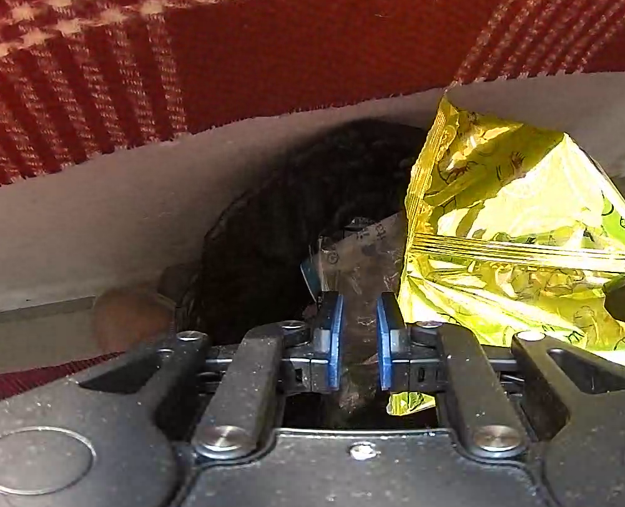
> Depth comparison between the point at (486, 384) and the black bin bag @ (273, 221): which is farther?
the black bin bag @ (273, 221)
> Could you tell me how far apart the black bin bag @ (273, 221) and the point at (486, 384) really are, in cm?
26.9 cm
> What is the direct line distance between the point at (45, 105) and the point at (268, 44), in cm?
8.4 cm
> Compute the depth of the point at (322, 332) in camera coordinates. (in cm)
11.2 cm
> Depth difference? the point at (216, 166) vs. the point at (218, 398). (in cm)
26.4 cm
